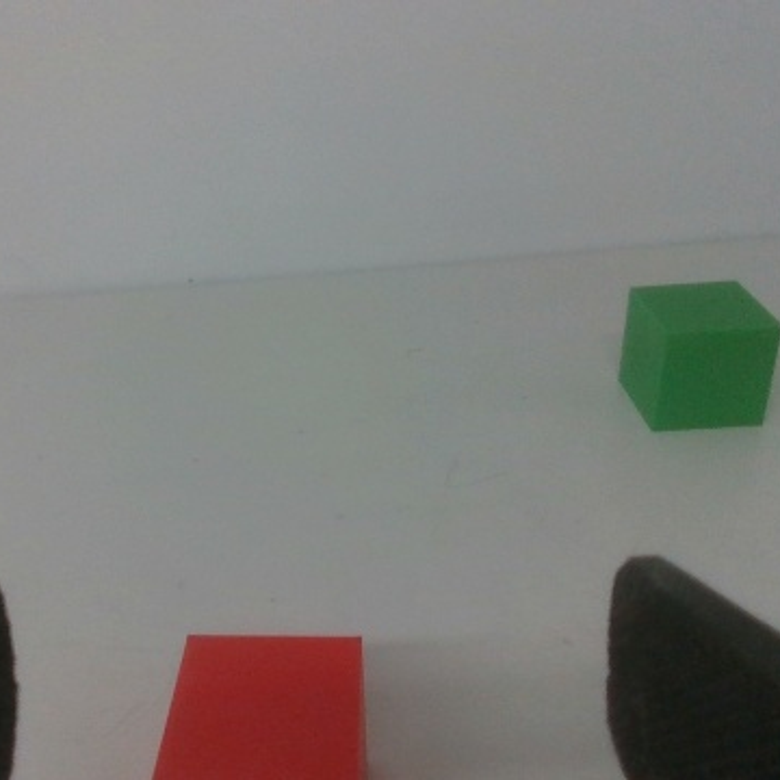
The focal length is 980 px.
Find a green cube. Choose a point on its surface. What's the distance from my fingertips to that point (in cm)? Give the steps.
Where the fingertips would meet: pixel (329, 630), depth ≈ 11.9 cm
Green cube: pixel (700, 349), depth ≈ 43.4 cm
Ahead = object depth − fingertip depth = 43.4 − 11.9 = 31.5 cm
Right of the fingertips ≈ 17.3 cm
Down from the fingertips ≈ -4.9 cm
Straight-line distance = √(ahead² + right² + down²) = √(31.5² + 17.3² + (-4.9)²) = 36.3 cm
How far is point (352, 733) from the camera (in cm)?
24.9
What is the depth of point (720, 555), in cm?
37.8
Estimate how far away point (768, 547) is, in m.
0.38
